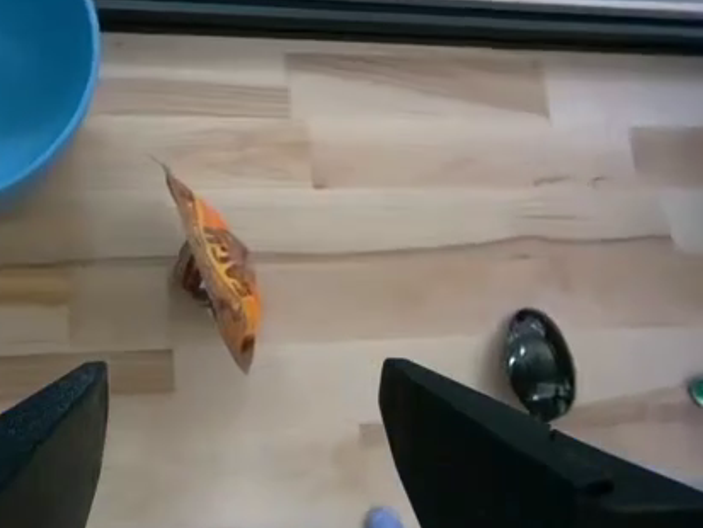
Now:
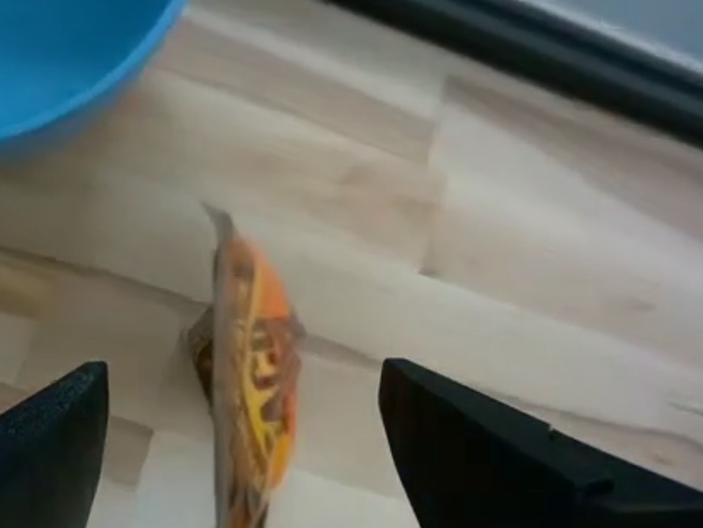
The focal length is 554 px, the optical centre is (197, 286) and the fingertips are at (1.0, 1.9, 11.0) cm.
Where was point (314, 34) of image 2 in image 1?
[182, 58]
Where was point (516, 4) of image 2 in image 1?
out of view
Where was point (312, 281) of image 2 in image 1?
[245, 219]
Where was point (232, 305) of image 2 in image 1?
[187, 216]
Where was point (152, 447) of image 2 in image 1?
[175, 361]
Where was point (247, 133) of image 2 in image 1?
[162, 136]
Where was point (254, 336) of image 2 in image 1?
[206, 235]
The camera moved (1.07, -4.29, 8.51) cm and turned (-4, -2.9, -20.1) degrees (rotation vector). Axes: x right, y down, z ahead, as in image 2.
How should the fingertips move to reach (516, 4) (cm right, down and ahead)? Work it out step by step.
Match in image 1: out of view, so can't triangulate
Estimated depth ~ 22.1 cm
Right of the camera ~ 12.9 cm
Down from the camera ~ -11.4 cm
From the fingertips = (right, down, depth) - fingertips = (12.9, -11.4, 22.1) - (1.0, 1.9, 11.0) = (11.9, -13.3, 11.1) cm
Between the fingers? no
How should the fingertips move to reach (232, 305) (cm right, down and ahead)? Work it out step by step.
Match in image 1: (187, 216)
Lens distortion: small
Without the rotation = (187, 216) rotated by (4, 2.9, 20.1) degrees = (246, 183)
Shift in y = 183 - 305 = -122 px
Pixels from centre = 183 - 286 = -103 px
Depth = (focal length * move down - pixels from centre * move ahead) / shift = (554 * (-4.29) - (-103) * 8.51) / (-122) = (-2376.66 - (-876.53)) / (-122) = -1500.13 / (-122) = 12.3 cm
Right of the camera = (x - centre x) * depth / focal length = (232 - 197) * 12.3 / 554 = 0.8 cm
Down from the camera = (y - centre y) * depth / focal length = (305 - 286) * 12.3 / 554 = 0.4 cm
From the fingertips = (right, down, depth) - fingertips = (0.8, 0.4, 12.3) - (1.0, 1.9, 11.0) = (-0.2, -1.5, 1.3) cm
Between the fingers? no
